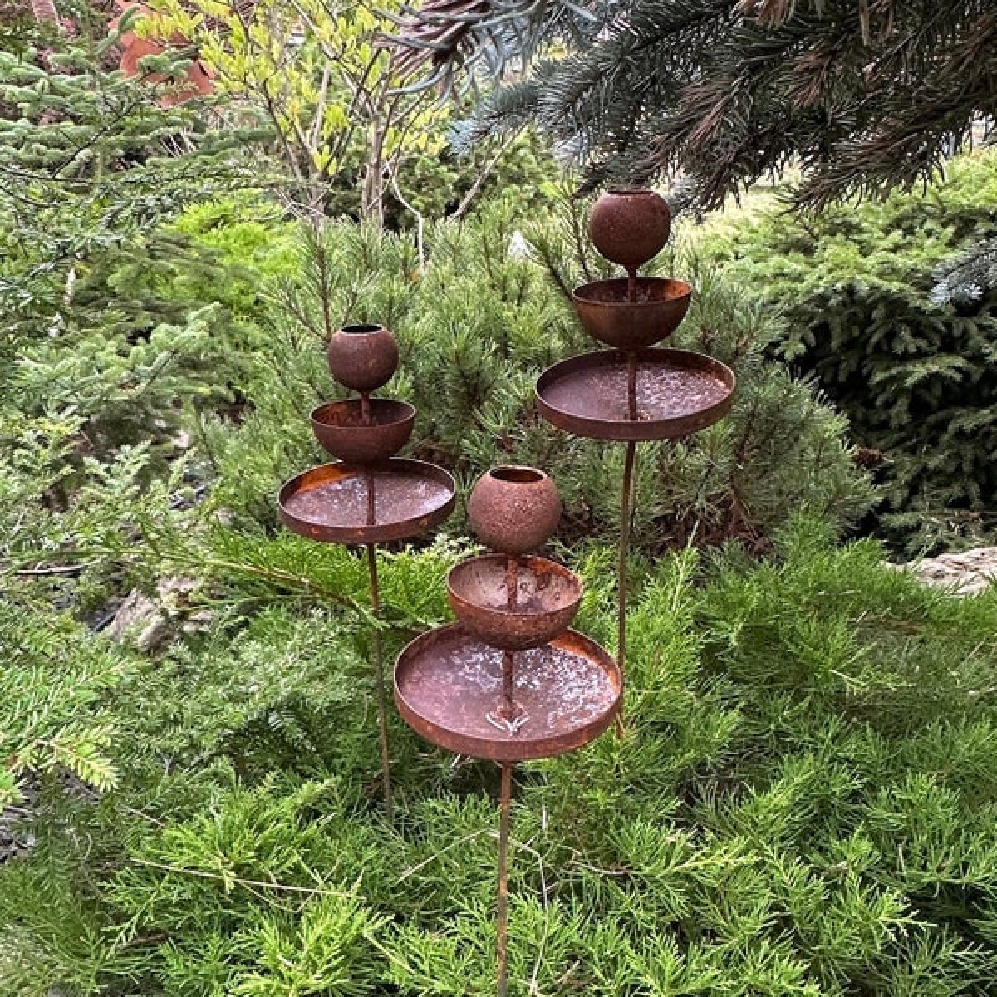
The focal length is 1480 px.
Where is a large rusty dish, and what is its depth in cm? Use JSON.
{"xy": [476, 687], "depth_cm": 137.3}
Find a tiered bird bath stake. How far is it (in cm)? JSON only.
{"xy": [633, 363], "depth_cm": 157.5}
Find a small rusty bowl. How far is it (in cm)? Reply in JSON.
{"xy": [530, 600], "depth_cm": 128.7}
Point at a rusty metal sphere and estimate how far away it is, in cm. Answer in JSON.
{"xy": [514, 509], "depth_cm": 122.8}
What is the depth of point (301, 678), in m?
1.740
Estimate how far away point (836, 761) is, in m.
1.729
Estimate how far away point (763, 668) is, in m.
1.872
